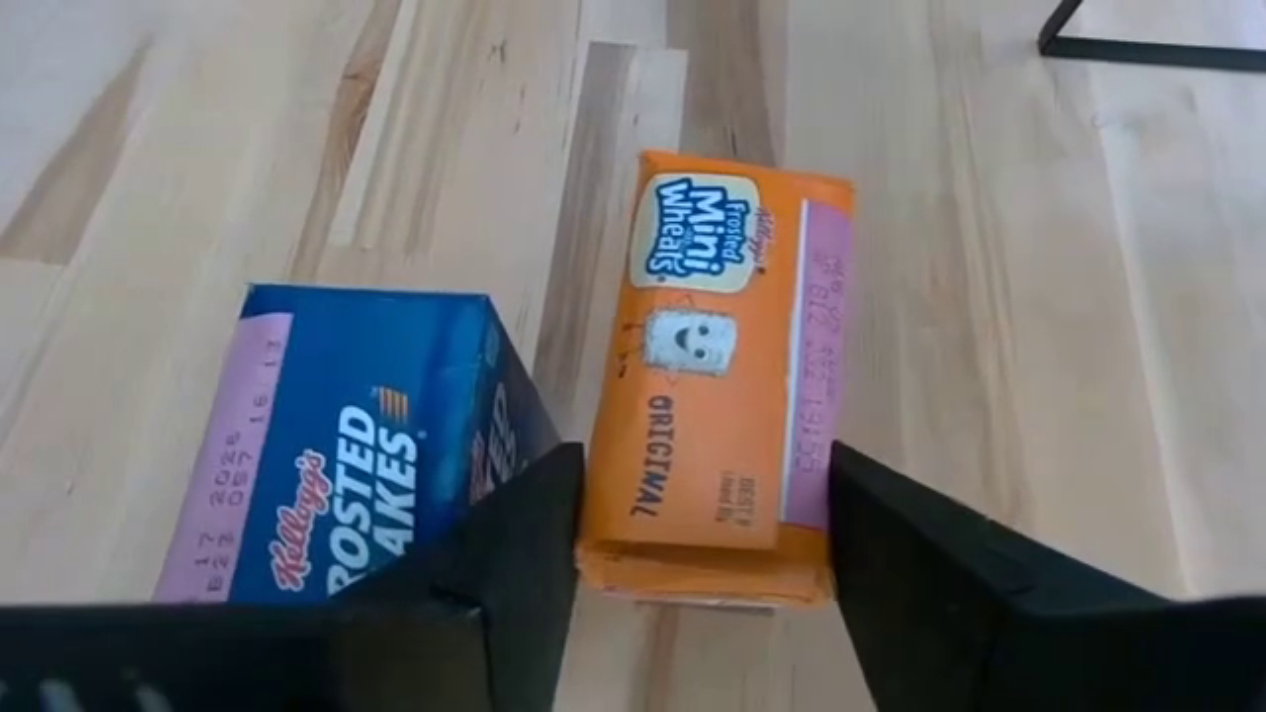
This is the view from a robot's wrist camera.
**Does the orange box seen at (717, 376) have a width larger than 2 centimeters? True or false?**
True

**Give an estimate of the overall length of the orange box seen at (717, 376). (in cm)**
7.1 centimeters

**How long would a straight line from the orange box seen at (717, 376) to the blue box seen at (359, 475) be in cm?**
5.4 centimeters

